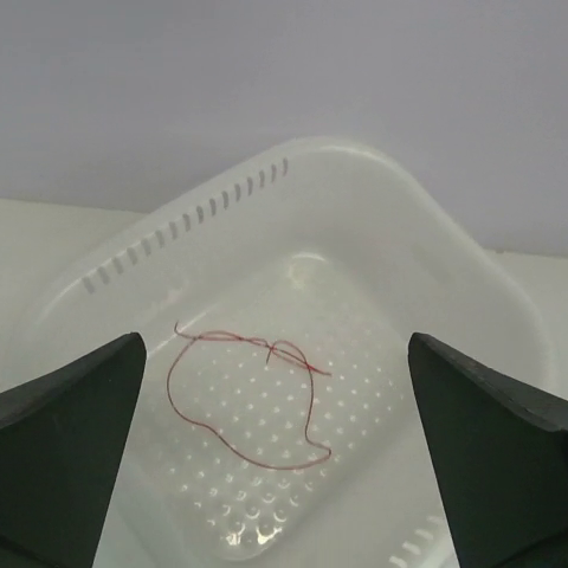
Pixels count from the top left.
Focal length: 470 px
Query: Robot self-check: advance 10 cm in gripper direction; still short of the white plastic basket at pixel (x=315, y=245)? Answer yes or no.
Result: yes
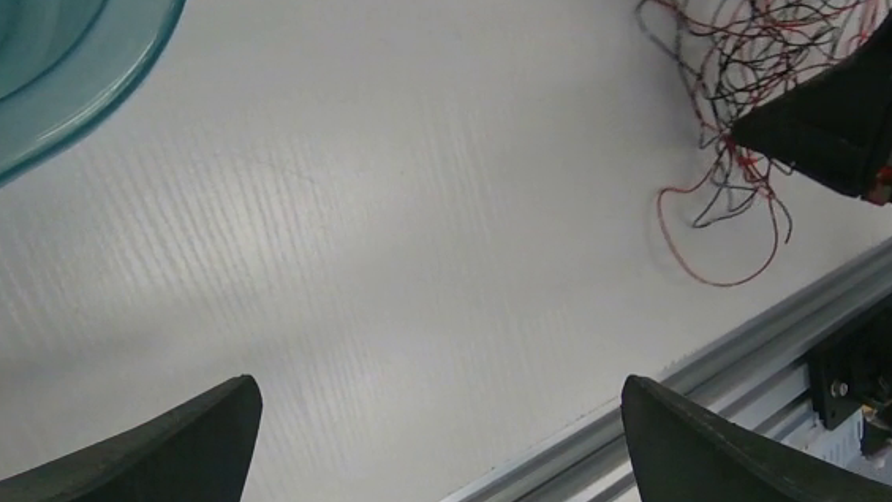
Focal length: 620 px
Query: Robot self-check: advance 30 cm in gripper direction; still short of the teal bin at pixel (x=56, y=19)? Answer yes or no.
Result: no
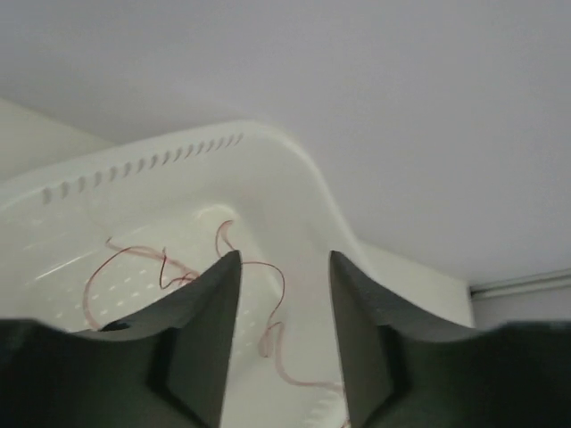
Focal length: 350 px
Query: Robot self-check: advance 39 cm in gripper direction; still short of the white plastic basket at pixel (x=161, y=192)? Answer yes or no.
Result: no
